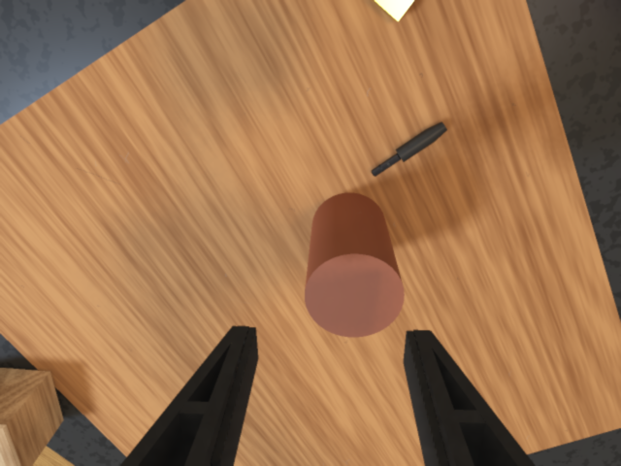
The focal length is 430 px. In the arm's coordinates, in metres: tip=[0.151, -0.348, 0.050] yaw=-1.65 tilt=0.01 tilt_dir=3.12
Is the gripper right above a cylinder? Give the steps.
Cylinder: at (352, 268)
Where the gripper would land: (331, 271)
Offset right in the picture ≈ 0.008 m
Offset up in the picture ≈ 0.001 m
Picture right, in the arm's axes = (cos(yaw), sin(yaw)) = (cos(-1.65), sin(-1.65)) = (-0.079, -0.997)
Picture up, in the arm's axes = (-sin(yaw), cos(yaw)) = (0.997, -0.079)
Move = offset right × picture right + offset up × picture up = 0.008 × (-0.079, -0.997) + 0.001 × (0.997, -0.079) = (0.000, -0.008) m
Target = tip + move = (0.151, -0.348) + (0.000, -0.008) = (0.151, -0.356) m
Length of the move = √(0.000² + (-0.008)²) = 0.008 m
Lined up (within 0.02 m)? 0.008 < 0.02, so yes
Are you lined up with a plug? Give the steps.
Plug: at (412, 147)
Where the gripper would land: (331, 271)
Offset right in the picture ≈ 0.035 m
Offset up in the picture ≈ 0.030 m
Picture right, in the arm's axes = (cos(yaw), sin(yaw)) = (cos(-1.65), sin(-1.65)) = (-0.079, -0.997)
Picture up, in the arm's axes = (-sin(yaw), cos(yaw)) = (0.997, -0.079)
Move = offset right × picture right + offset up × picture up = 0.035 × (-0.079, -0.997) + 0.030 × (0.997, -0.079) = (0.027, -0.037) m
Target = tip + move = (0.151, -0.348) + (0.027, -0.037) = (0.178, -0.385) m
Length of the move = √(0.027² + (-0.037)²) = 0.046 m
Lined up (within 0.02 m)? 0.046 ≥ 0.02, so no
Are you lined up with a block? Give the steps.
Block: at (26, 415)
Where the gripper would land: (331, 271)
Offset right in the picture ≈ -0.166 m
Offset up in the picture ≈ -0.115 m
Picture right, in the arm's axes = (cos(yaw), sin(yaw)) = (cos(-1.65), sin(-1.65)) = (-0.079, -0.997)
Picture up, in the arm's axes = (-sin(yaw), cos(yaw)) = (0.997, -0.079)
Move = offset right × picture right + offset up × picture up = -0.166 × (-0.079, -0.997) + (-0.115) × (0.997, -0.079) = (-0.102, 0.175) m
Target = tip + move = (0.151, -0.348) + (-0.102, 0.175) = (0.049, -0.173) m
Length of the move = √((-0.102)² + 0.175²) = 0.203 m
Lined up (within 0.02 m)? 0.203 ≥ 0.02, so no
